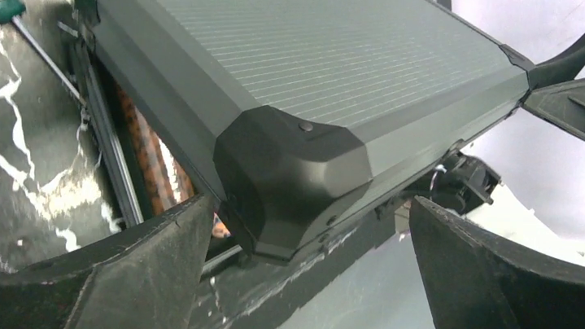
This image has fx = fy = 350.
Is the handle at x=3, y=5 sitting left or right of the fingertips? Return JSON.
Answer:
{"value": "left"}
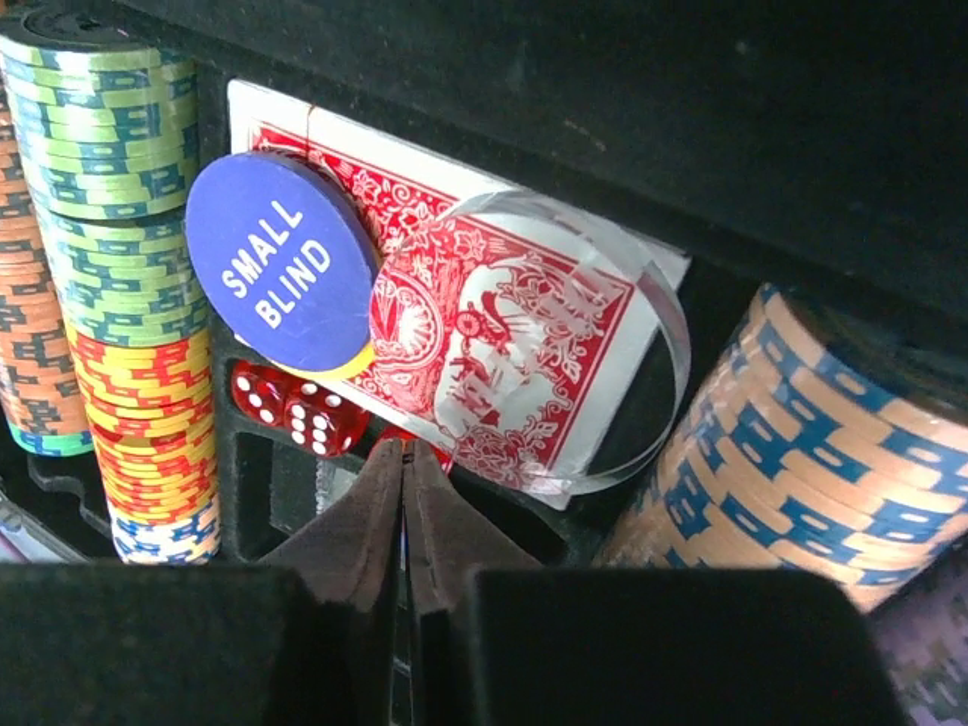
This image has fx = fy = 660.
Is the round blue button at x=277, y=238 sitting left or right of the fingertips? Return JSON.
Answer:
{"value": "left"}
